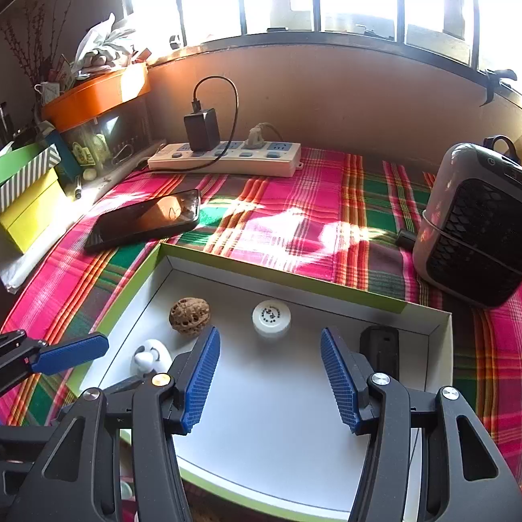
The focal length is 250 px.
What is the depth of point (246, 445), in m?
0.13
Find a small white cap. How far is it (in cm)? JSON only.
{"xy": [271, 317], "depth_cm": 16.7}
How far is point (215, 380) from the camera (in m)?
0.16
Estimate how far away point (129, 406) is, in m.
0.07
